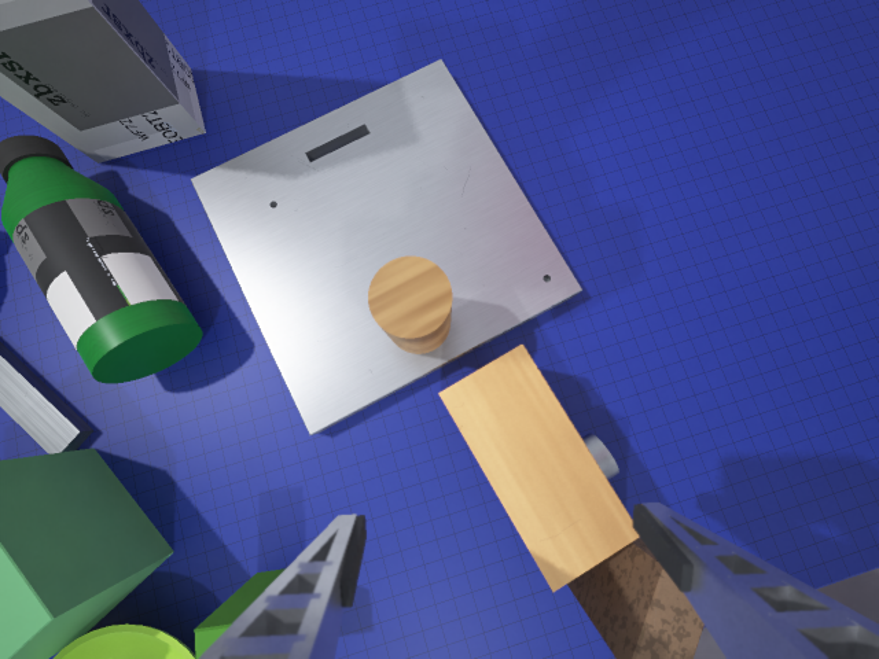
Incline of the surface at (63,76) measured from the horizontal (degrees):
90
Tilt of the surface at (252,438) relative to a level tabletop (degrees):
0
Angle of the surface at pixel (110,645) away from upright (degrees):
45
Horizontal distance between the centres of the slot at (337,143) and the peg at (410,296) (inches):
4
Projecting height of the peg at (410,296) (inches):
2
